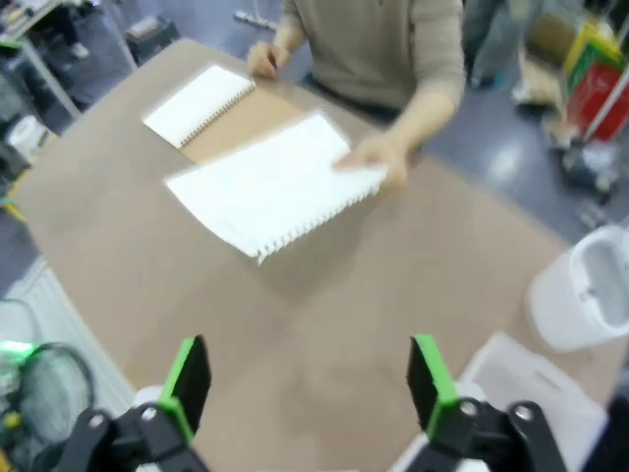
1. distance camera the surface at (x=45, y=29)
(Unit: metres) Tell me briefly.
The distance between the lens and the surface at (x=45, y=29) is 2.015 metres.
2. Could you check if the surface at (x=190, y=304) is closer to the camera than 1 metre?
Yes.
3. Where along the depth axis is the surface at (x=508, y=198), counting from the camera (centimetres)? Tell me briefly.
The surface at (x=508, y=198) lies at roughly 152.8 centimetres from the camera.
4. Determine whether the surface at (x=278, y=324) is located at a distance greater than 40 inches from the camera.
No.
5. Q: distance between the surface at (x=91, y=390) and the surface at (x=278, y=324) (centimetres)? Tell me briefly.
distance from the surface at (x=91, y=390) to the surface at (x=278, y=324) is roughly 45.8 centimetres
